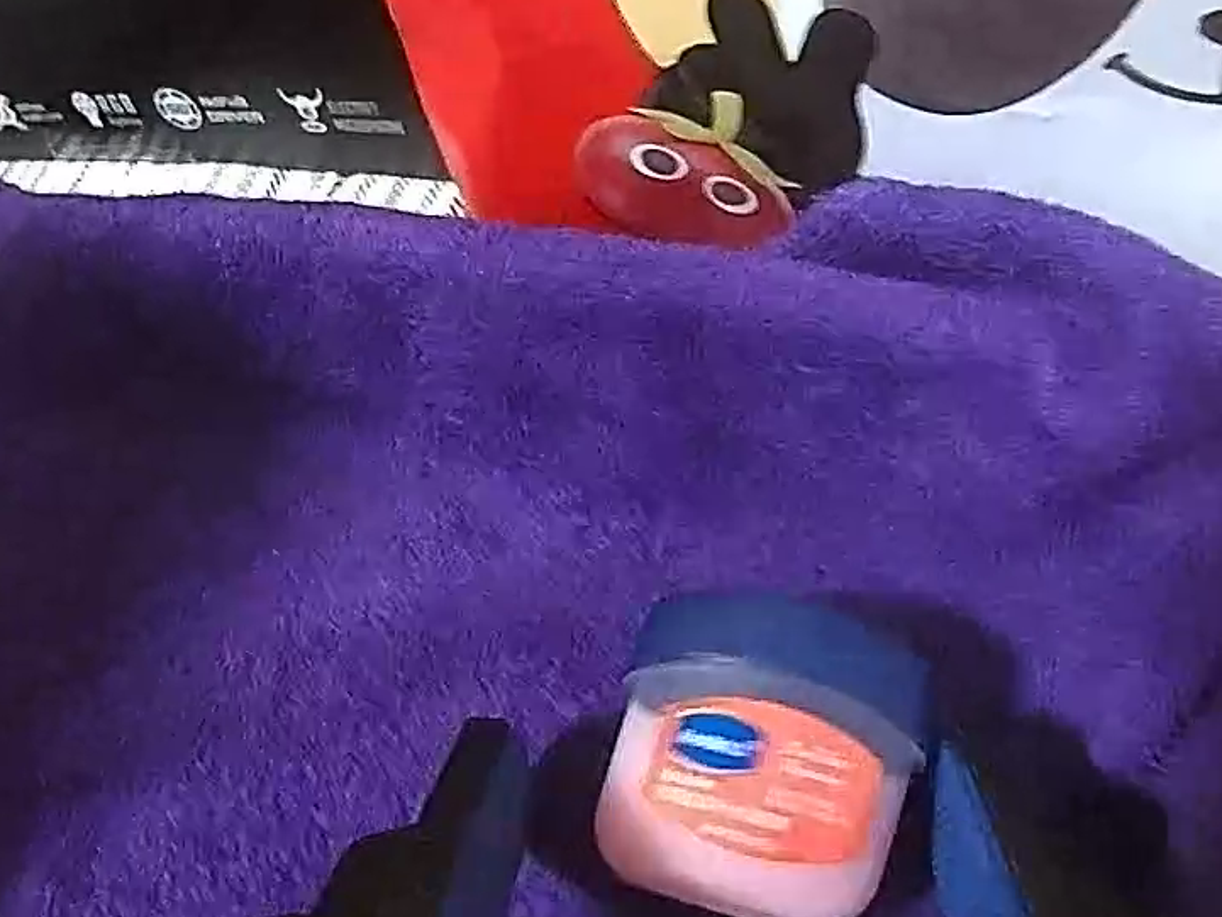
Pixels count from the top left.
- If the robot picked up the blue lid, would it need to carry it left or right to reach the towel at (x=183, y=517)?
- left
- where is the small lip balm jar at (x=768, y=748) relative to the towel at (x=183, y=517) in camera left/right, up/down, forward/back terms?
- right: 9.0 cm, down: 2.3 cm and back: 4.0 cm
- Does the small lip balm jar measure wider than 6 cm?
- no
